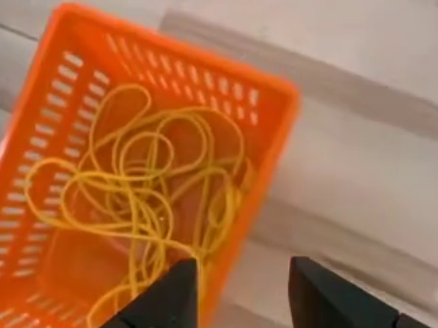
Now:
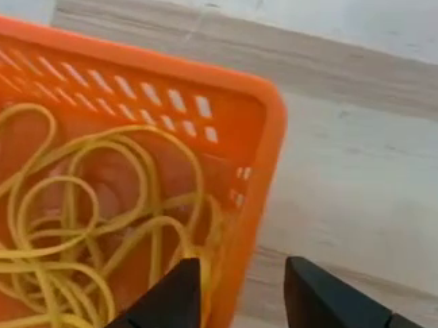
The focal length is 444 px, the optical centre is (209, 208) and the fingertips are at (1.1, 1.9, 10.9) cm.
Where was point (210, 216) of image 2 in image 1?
[245, 171]
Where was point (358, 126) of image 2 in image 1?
[349, 125]
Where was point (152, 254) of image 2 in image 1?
[202, 192]
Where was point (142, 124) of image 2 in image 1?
[209, 107]
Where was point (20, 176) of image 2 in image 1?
[124, 129]
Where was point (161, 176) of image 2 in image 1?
[217, 141]
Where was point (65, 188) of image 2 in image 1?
[153, 141]
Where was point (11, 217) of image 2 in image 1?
[114, 156]
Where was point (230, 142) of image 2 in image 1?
[264, 124]
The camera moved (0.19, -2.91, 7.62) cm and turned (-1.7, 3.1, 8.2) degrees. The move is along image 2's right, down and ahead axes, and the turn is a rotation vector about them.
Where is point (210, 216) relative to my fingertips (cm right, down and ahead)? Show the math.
Match in image 1: (245, 171)
Lens distortion: small
Corrected for the turn = (245, 171) rotated by (1.7, -3.1, -8.2) degrees = (214, 155)
Disparity in y = 155 - 216 = -61 px
Pixels from centre = 155 - 208 = -53 px
Depth = (focal length * move down - pixels from centre * move ahead) / disparity = (444 * (-2.91) - (-53) * 7.62) / (-61) = (-1292.04 - (-403.86)) / (-61) = -888.18 / (-61) = 14.6 cm
Right of the camera = (x - centre x) * depth / focal length = (210 - 209) * 14.6 / 444 = 0.0 cm
Down from the camera = (y - centre y) * depth / focal length = (216 - 208) * 14.6 / 444 = 0.3 cm
From the fingertips = (right, down, depth) - fingertips = (0.0, 0.3, 14.6) - (1.1, 1.9, 10.9) = (-1.1, -1.6, 3.7) cm
If I closed now, would that point be between the fingertips? no
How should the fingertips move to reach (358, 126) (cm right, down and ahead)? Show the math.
Match in image 1: (349, 125)
Lens distortion: small
Corrected for the turn = (349, 125) rotated by (1.7, -3.1, -8.2) degrees = (310, 95)
Disparity in x = 310 - 358 = -48 px
Pixels from centre = 310 - 209 = 101 px
Depth = (focal length * move right - pixels from centre * move ahead) / disparity = (444 * 0.19 - 101 * 7.62) / (-48) = (84.36 - 769.62) / (-48) = -685.26 / (-48) = 14.3 cm
Right of the camera = (x - centre x) * depth / focal length = (358 - 209) * 14.3 / 444 = 4.8 cm
Down from the camera = (y - centre y) * depth / focal length = (126 - 208) * 14.3 / 444 = -2.6 cm
From the fingertips = (right, down, depth) - fingertips = (4.8, -2.6, 14.3) - (1.1, 1.9, 10.9) = (3.7, -4.5, 3.4) cm
If I closed now, would that point be between the fingertips? no
